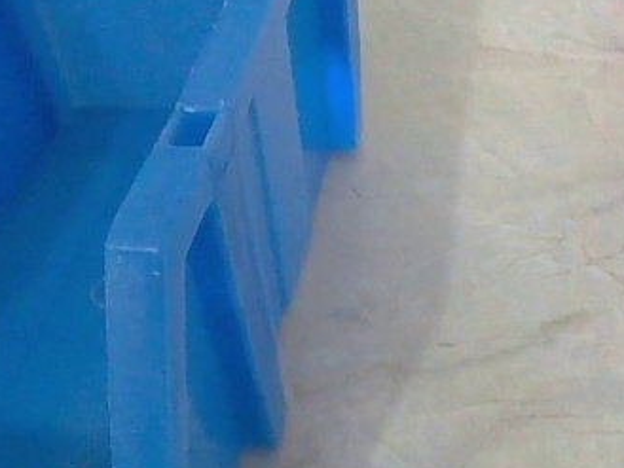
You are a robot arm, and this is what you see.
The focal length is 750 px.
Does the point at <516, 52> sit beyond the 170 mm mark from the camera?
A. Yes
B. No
A
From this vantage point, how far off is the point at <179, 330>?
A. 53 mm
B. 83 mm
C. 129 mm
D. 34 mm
C
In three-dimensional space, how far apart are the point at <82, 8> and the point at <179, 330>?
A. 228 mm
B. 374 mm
A
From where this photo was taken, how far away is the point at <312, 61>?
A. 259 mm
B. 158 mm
A
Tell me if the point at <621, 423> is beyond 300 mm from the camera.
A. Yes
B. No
B
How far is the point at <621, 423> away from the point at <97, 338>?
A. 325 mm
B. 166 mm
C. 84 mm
B
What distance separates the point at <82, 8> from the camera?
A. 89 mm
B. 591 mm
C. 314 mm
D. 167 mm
C
